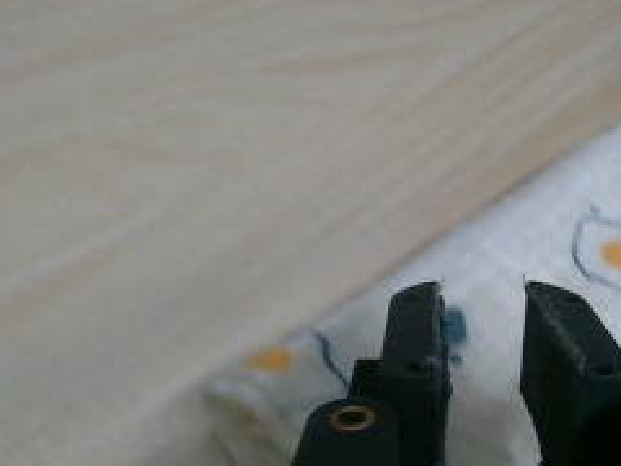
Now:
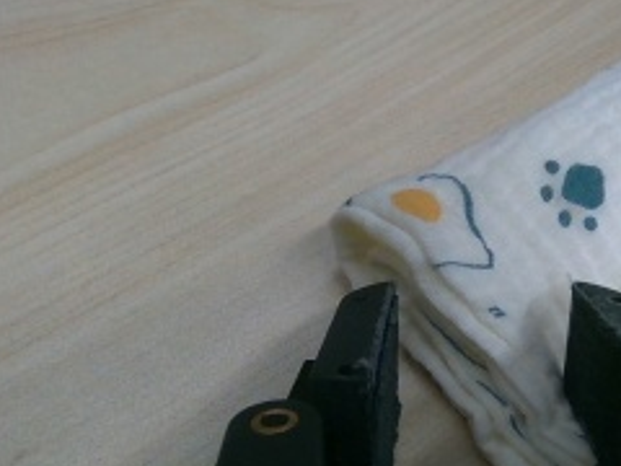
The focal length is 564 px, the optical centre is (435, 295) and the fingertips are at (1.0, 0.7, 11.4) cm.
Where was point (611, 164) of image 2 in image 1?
[471, 304]
